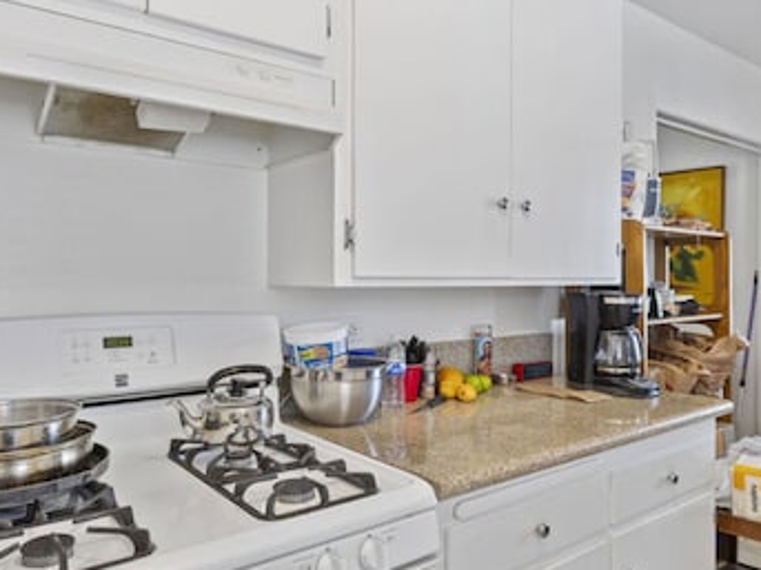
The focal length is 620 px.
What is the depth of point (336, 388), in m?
1.49
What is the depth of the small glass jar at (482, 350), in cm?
207.4
